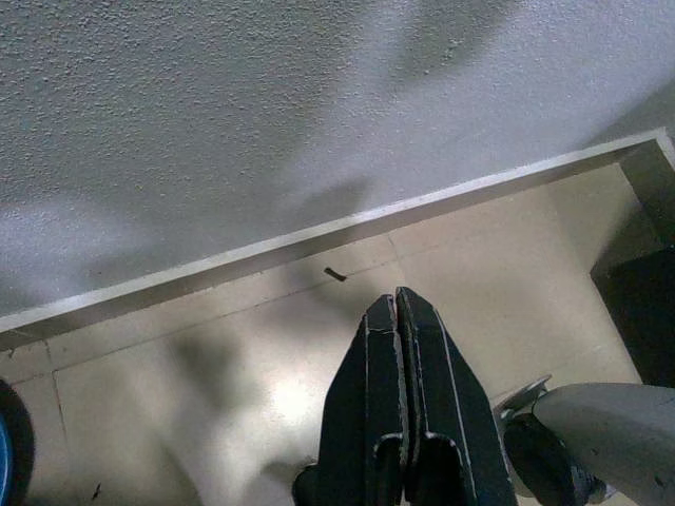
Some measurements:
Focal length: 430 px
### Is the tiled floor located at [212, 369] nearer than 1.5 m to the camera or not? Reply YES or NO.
YES.

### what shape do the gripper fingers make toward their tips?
they taper to a narrow point

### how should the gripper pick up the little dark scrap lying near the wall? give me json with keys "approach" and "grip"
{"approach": "come down slowly from above and keep clear of the wall edge", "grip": "pinch it lightly between the fingertips"}

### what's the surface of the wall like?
rough and bumpy

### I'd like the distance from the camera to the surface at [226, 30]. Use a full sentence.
The camera is separated from the surface at [226, 30] by 0.24 m.

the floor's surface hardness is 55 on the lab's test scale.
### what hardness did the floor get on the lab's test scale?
55

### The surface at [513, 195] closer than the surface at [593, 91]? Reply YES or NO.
NO.

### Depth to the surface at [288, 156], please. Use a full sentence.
The depth of the surface at [288, 156] is 0.40 m.

